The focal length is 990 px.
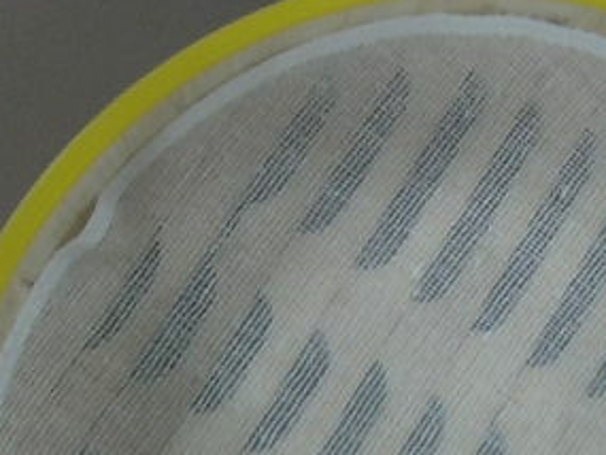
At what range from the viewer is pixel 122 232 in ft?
0.74

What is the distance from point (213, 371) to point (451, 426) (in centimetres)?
5.7

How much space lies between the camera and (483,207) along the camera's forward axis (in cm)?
23.8

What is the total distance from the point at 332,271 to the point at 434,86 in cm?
5.0

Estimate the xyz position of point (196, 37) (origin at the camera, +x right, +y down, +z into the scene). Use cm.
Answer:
(-2.8, -5.0, 26.9)

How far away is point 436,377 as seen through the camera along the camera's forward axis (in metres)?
0.23

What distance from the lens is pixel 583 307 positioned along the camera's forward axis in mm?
234

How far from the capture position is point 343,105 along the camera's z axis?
235mm

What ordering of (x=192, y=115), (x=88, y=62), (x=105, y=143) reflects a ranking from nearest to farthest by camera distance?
(x=105, y=143) → (x=192, y=115) → (x=88, y=62)

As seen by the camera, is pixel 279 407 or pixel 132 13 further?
pixel 132 13

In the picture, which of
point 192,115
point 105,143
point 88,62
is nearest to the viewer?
point 105,143

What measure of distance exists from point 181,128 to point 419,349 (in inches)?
2.94

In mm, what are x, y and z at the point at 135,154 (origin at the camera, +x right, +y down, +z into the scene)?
(-37, -16, 220)

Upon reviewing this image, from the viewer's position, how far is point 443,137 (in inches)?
9.40

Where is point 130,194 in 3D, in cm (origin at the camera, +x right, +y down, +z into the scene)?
(-3.9, -0.7, 22.7)

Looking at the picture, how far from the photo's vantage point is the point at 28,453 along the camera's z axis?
8.39 inches

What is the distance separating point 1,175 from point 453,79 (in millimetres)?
118

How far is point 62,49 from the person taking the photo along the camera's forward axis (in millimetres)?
267

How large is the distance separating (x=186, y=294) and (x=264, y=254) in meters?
0.02

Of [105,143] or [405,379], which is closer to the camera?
[105,143]

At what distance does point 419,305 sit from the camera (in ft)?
0.76

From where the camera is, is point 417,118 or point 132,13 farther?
point 132,13

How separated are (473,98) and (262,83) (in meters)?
0.05
